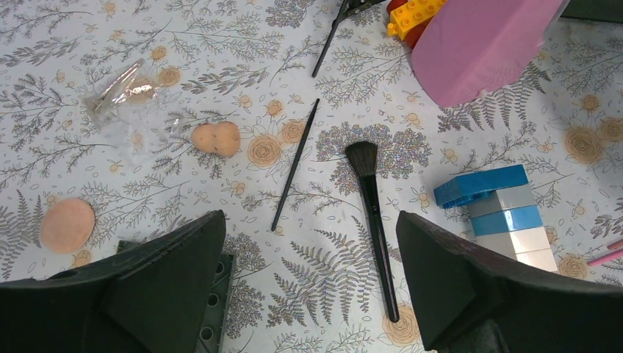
<question>Would a move to the left bring the gripper in line with the brush @ (371, 213)?</question>
<answer>no</answer>
<question>How much more forward travel do the fingers need to be level with the brush @ (371, 213)? (Unit: metres)</question>
<answer>0.108</answer>
